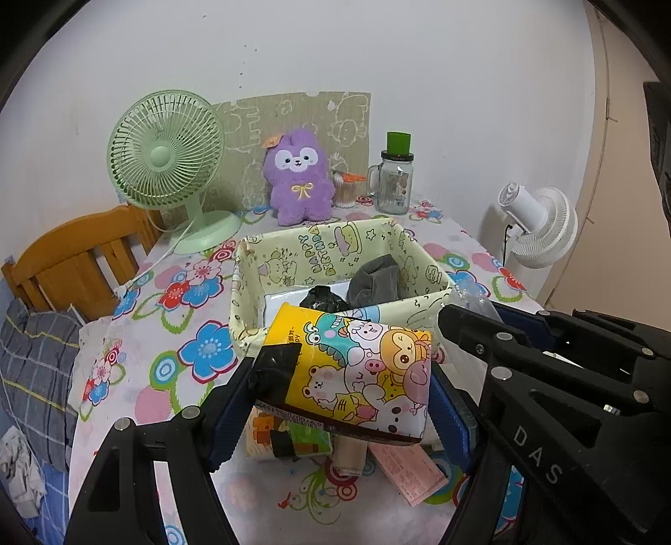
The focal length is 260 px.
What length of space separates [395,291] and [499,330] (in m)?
0.209

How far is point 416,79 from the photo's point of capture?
1.519 ft

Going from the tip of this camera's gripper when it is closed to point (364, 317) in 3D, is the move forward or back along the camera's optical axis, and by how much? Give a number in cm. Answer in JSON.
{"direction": "forward", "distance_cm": 6.0}

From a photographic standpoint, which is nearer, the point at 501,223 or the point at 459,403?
the point at 459,403

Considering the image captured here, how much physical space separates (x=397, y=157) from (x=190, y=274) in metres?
0.459

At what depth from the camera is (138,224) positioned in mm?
495

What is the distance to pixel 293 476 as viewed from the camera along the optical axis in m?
0.179

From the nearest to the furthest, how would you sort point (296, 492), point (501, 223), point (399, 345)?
point (399, 345) < point (296, 492) < point (501, 223)

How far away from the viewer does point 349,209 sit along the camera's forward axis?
1.893 ft

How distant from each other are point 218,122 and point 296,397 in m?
0.431

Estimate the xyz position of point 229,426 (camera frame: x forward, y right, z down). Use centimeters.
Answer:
(7.3, -3.7, 4.5)

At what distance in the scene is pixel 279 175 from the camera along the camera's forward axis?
1.581 ft

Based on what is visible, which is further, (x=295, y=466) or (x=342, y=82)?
(x=342, y=82)

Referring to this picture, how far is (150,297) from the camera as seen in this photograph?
1.155 ft

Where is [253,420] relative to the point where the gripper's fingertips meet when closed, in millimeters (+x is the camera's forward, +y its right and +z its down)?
(63, -73, 75)

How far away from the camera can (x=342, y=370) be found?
98mm

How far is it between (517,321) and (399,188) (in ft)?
1.568

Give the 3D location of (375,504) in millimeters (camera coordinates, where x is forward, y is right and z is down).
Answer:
(159, 31, 175)

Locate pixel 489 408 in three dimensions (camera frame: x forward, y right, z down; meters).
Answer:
(0.062, 0.045, 0.035)

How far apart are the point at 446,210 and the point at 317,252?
0.598m

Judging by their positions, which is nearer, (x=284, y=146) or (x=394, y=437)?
(x=394, y=437)

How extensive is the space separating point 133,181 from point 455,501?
1.935 feet

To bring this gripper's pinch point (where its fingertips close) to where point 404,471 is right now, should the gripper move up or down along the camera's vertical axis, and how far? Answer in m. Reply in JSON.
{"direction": "down", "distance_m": 0.115}

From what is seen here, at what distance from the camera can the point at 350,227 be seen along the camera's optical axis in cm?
31.0

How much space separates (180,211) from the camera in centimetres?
55.8

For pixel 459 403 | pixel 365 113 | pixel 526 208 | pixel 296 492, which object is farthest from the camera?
pixel 526 208

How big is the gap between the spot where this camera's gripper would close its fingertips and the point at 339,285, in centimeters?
22.0
